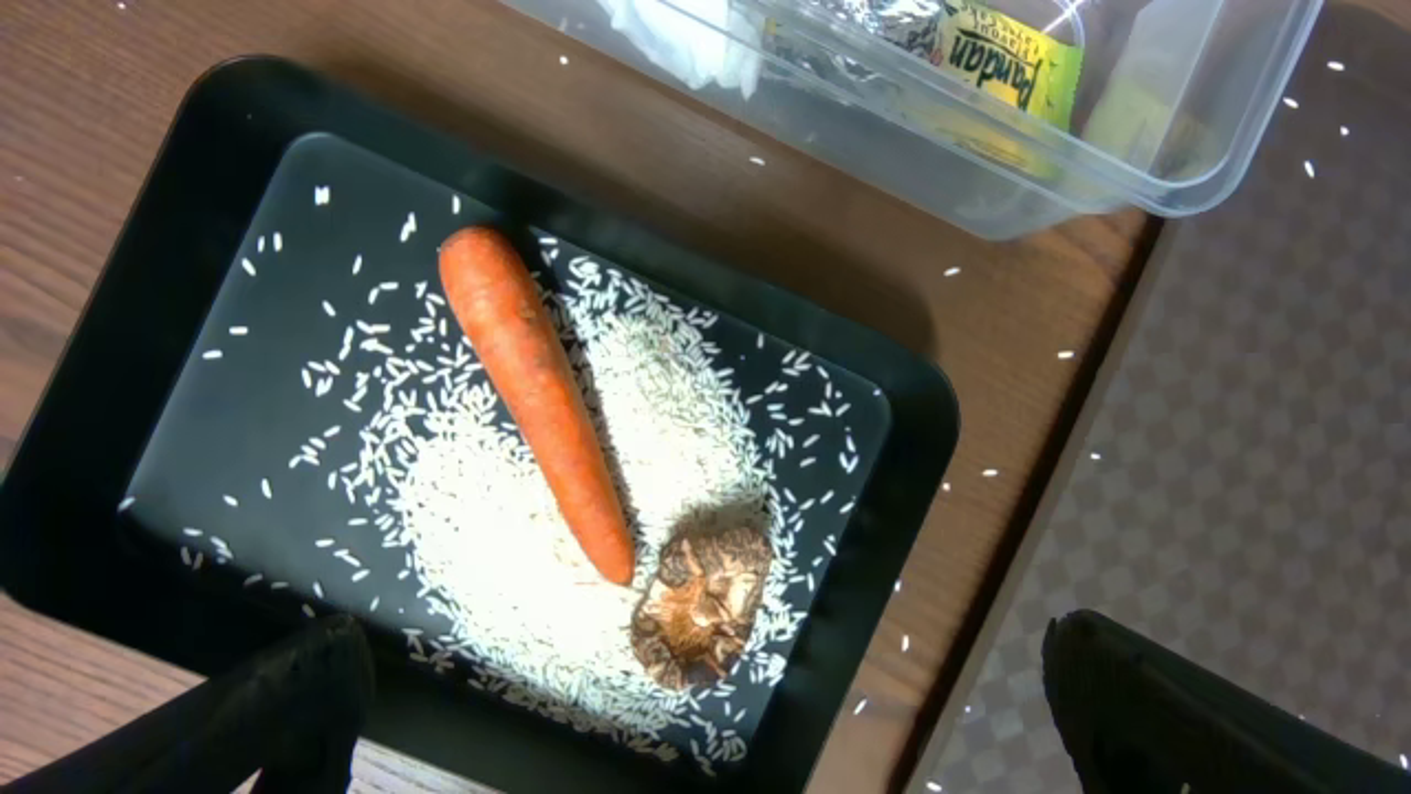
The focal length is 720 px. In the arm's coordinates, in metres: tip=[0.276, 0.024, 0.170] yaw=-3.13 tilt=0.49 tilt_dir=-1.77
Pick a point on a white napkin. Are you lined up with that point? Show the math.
White napkin: at (684, 43)
Going straight down, the gripper lands at: (654, 496)
Offset right in the image: about 0.007 m
Offset up in the image: about 0.157 m
Image right, in the arm's axes = (cos(yaw), sin(yaw)) = (cos(-3.13), sin(-3.13)) = (-1.000, -0.012)
Image up, in the arm's axes = (-sin(yaw), cos(yaw)) = (0.012, -1.000)
Move = offset right * image right + offset up * image up = 0.007 * (-1.000, -0.012) + 0.157 * (0.012, -1.000) = (-0.005, -0.157) m
New position = tip + move = (0.276, 0.024) + (-0.005, -0.157) = (0.271, -0.133) m
Distance to move = sqrt((-0.005)^2 + (-0.157)^2) = 0.157 m
Lined up (within 0.02 m)? 0.157 >= 0.02, so no
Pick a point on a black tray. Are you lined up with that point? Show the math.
Black tray: at (276, 133)
Going straight down, the gripper lands at: (654, 496)
Offset right in the image: about -0.136 m
Offset up in the image: about 0.129 m
Image right, in the arm's axes = (cos(yaw), sin(yaw)) = (cos(-3.13), sin(-3.13)) = (-1.000, -0.012)
Image up, in the arm's axes = (-sin(yaw), cos(yaw)) = (0.012, -1.000)
Move = offset right * image right + offset up * image up = -0.136 * (-1.000, -0.012) + 0.129 * (0.012, -1.000) = (0.138, -0.127) m
New position = tip + move = (0.276, 0.024) + (0.138, -0.127) = (0.414, -0.103) m
Distance to move = sqrt(0.138^2 + (-0.127)^2) = 0.188 m
Lined up (within 0.02 m)? 0.188 >= 0.02, so no
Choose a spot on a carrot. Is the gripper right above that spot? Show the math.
Carrot: at (488, 283)
Going straight down, the gripper lands at: (654, 496)
Offset right in the image: about -0.057 m
Offset up in the image: about 0.074 m
Image right, in the arm's axes = (cos(yaw), sin(yaw)) = (cos(-3.13), sin(-3.13)) = (-1.000, -0.012)
Image up, in the arm's axes = (-sin(yaw), cos(yaw)) = (0.012, -1.000)
Move = offset right * image right + offset up * image up = -0.057 * (-1.000, -0.012) + 0.074 * (0.012, -1.000) = (0.058, -0.073) m
New position = tip + move = (0.276, 0.024) + (0.058, -0.073) = (0.334, -0.049) m
Distance to move = sqrt(0.058^2 + (-0.073)^2) = 0.093 m
Lined up (within 0.02 m)? 0.093 >= 0.02, so no
